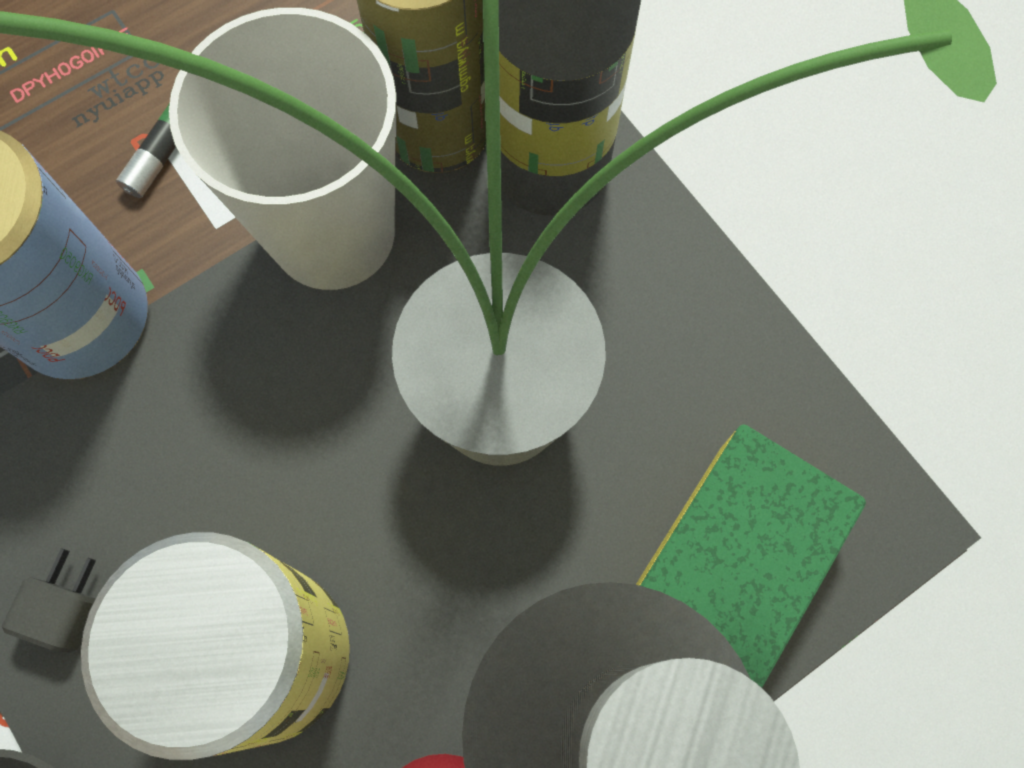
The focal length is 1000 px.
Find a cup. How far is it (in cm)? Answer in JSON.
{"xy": [290, 151], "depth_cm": 47.2}
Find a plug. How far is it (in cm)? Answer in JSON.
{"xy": [51, 609], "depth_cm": 41.8}
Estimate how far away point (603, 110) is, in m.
0.42
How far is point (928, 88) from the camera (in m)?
1.32
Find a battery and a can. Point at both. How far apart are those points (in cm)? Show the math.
Battery: at (148, 158), depth ≈ 49.5 cm
Can: at (211, 649), depth ≈ 33.0 cm
Difference across the image ≈ 21.6 cm
Depth difference = 49.5 - 33.0 = 16.5 cm
Straight-line distance = sqrt(difference across the image^2 + depth difference^2) = sqrt(21.6^2 + 16.5^2) = 27.2 cm
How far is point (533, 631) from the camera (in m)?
0.24
